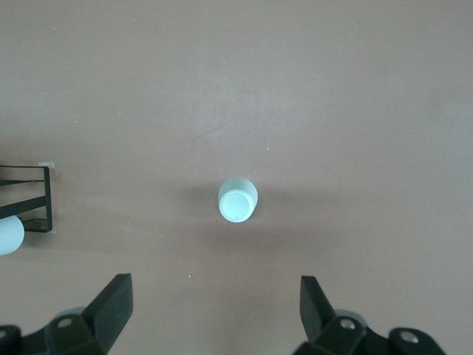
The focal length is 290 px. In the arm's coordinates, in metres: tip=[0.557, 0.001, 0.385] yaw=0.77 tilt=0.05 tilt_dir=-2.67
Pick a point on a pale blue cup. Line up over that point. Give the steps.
Pale blue cup: at (237, 192)
Going straight down, the gripper lands at: (238, 195)
Gap right in the picture: about -0.001 m
Gap up in the picture: about 0.005 m
Picture right, in the arm's axes = (cos(yaw), sin(yaw)) = (cos(0.77), sin(0.77)) = (0.718, 0.696)
Picture up, in the arm's axes = (-sin(yaw), cos(yaw)) = (-0.696, 0.718)
Move = gap right * picture right + gap up * picture up = -0.001 * (0.718, 0.696) + 0.005 * (-0.696, 0.718) = (-0.004, 0.003) m
Target = tip + move = (0.557, 0.001) + (-0.004, 0.003) = (0.553, 0.004) m
Length of the move = sqrt((-0.004)^2 + 0.003^2) = 0.005 m
Lined up before the move (within 0.02 m)? 0.005 < 0.02, so yes
